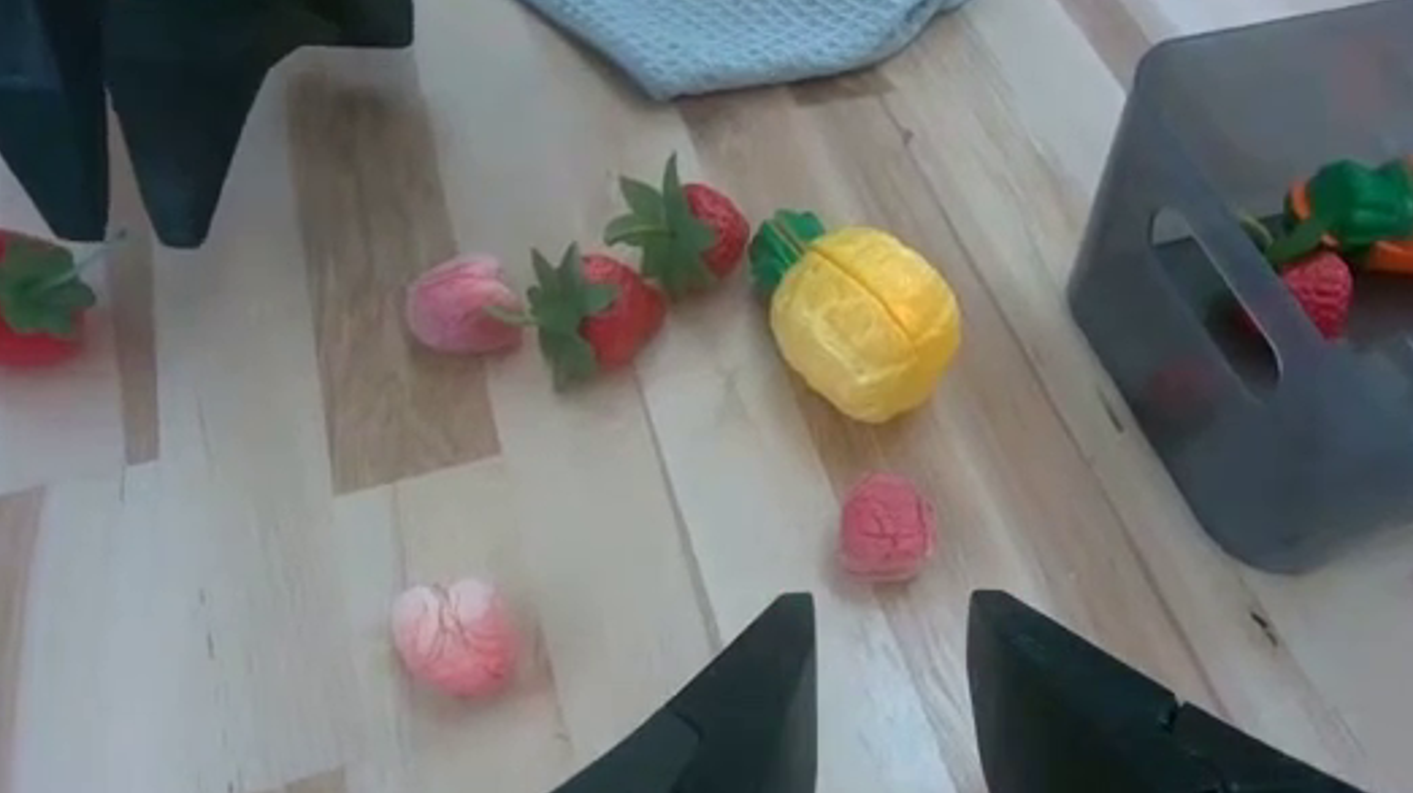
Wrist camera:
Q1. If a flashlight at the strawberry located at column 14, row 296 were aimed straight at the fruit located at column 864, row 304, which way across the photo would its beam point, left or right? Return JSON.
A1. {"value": "right"}

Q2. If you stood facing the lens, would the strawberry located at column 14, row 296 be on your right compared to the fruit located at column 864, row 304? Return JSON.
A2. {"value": "yes"}

